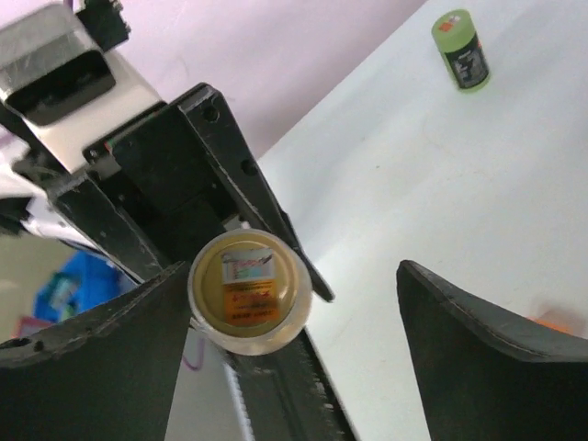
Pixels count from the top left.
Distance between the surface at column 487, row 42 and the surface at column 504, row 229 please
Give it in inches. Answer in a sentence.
distance from the surface at column 487, row 42 to the surface at column 504, row 229 is roughly 12.7 inches
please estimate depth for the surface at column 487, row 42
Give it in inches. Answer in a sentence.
From the lens, the surface at column 487, row 42 is about 23.4 inches away.
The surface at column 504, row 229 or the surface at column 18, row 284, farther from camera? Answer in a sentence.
Between the surface at column 504, row 229 and the surface at column 18, row 284, the greater distance from the camera belongs to the surface at column 18, row 284.
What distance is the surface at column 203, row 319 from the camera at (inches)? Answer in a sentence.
From the viewpoint of this photo, the surface at column 203, row 319 is 5.3 inches away.
